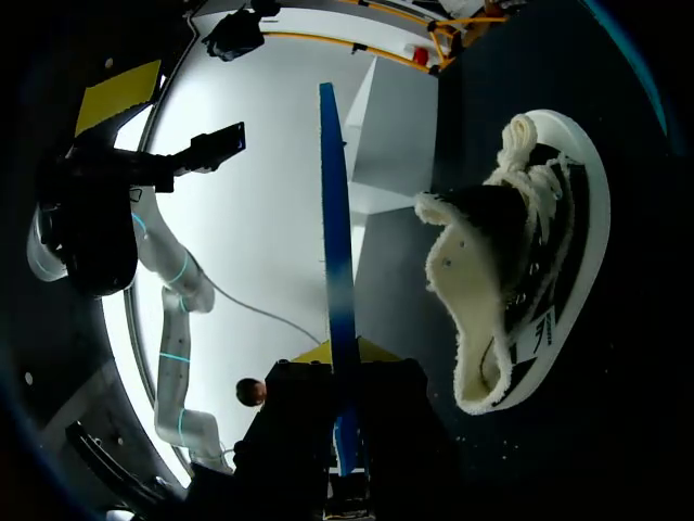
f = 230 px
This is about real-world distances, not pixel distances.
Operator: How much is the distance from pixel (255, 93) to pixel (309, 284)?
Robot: ~1.57 m
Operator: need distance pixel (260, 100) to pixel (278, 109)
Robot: ~0.18 m
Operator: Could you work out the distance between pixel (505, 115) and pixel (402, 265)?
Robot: ~0.33 m
